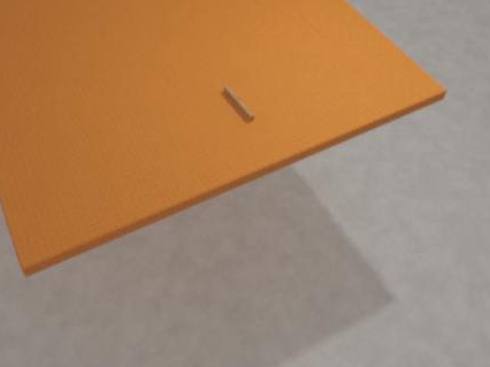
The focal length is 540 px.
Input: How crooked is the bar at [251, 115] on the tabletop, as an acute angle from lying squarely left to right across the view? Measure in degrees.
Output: 57 deg
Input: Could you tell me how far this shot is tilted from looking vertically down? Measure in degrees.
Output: 36 deg
